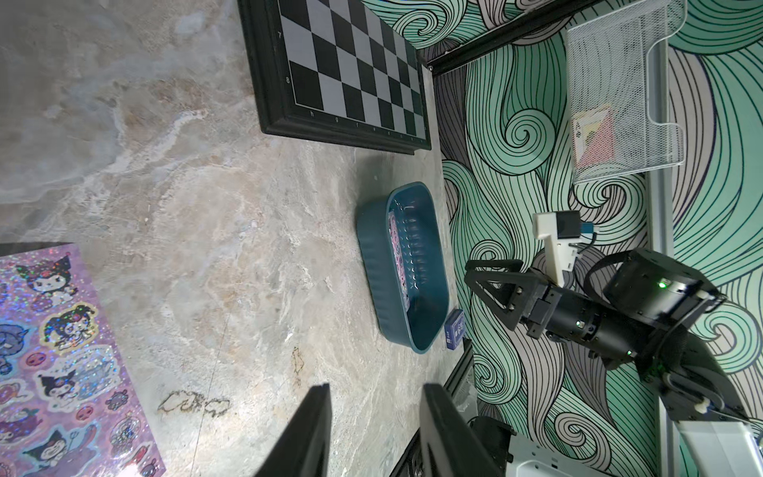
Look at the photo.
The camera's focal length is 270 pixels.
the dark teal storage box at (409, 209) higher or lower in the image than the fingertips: Higher.
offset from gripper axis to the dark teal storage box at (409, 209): Right by 6.1 centimetres, down by 8.5 centimetres.
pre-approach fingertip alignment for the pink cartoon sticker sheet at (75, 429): Left by 19.2 centimetres, down by 8.7 centimetres.
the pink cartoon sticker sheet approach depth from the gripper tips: 3.9 centimetres.
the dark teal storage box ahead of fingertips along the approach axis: 40.8 centimetres.
